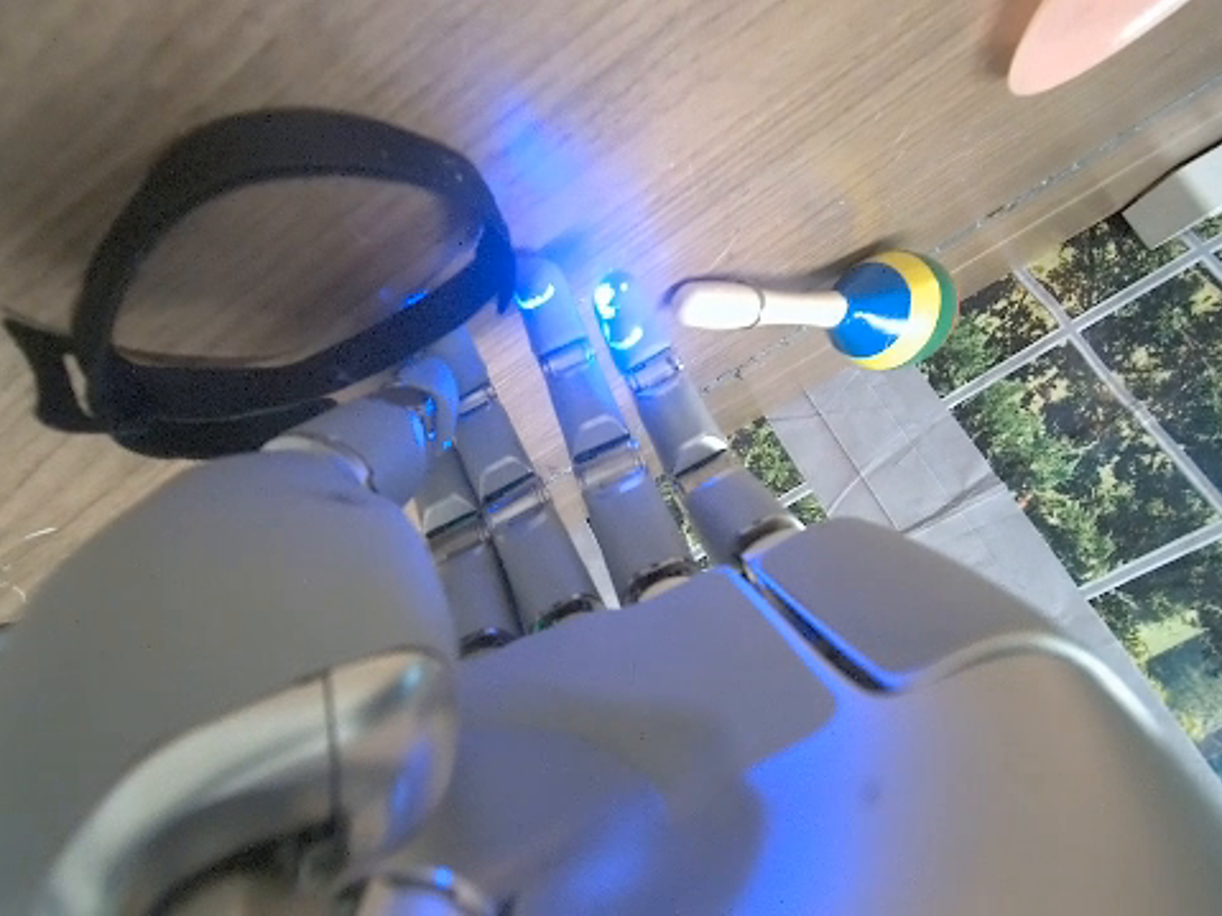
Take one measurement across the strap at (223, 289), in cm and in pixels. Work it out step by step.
Real span ≈ 9.8 cm
Endpoints: (39, 395), (460, 155)
Span in pixels = √((460 - 39)² + (395 - 155)²) = 485 px
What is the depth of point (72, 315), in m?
0.11
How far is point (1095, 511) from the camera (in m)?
0.53
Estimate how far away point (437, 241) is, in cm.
13.5
